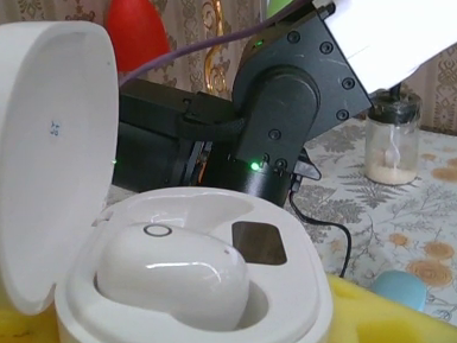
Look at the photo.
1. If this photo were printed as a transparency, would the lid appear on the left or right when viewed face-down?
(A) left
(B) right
B
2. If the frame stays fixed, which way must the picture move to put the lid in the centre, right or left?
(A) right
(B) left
A
